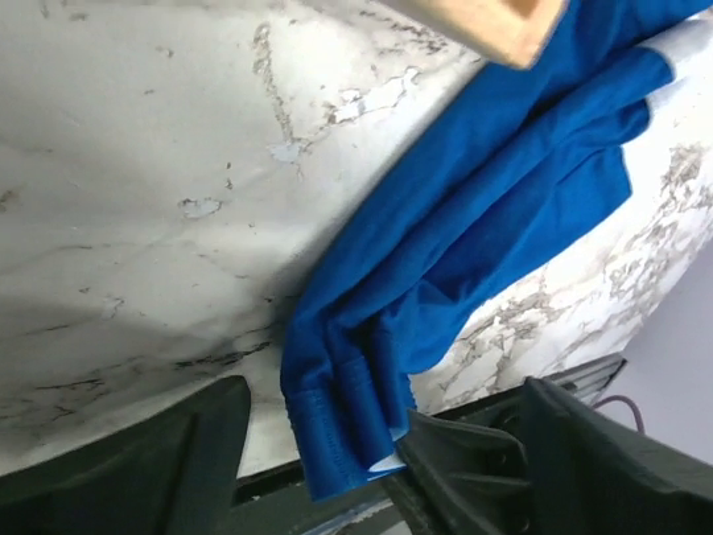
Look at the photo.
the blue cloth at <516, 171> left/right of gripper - right
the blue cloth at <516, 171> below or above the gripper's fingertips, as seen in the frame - above
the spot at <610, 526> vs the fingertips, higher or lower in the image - lower
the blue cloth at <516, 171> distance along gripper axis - 0.060m
